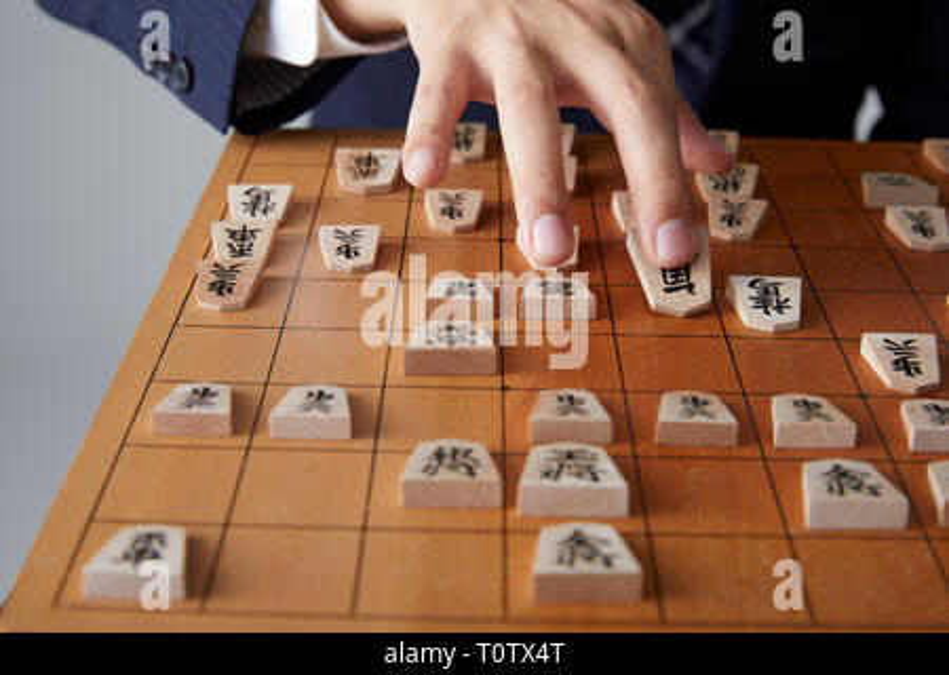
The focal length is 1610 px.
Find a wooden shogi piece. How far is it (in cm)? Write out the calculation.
Location: (585, 566)
Opposite edges: (534, 557), (642, 576)
Size in the image = sqrt((642 - 534)**2 + (576 - 557)**2) = 110 px
Physical size ~ 2.7 cm
Distance = focal length * physical size / size in the image = 1610 * 2.7 / 110 = 39.5 cm
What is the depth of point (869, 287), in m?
0.541
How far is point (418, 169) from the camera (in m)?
0.523
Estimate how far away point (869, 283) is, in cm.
54.4
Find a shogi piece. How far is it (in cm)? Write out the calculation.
Location: (572, 484)
Opposite edges: (521, 479), (627, 488)
Size in the image = sqrt((627 - 521)**2 + (488 - 479)**2) = 106 px
Physical size ~ 2.8 cm
Distance = focal length * physical size / size in the image = 1610 * 2.8 / 106 = 42.5 cm
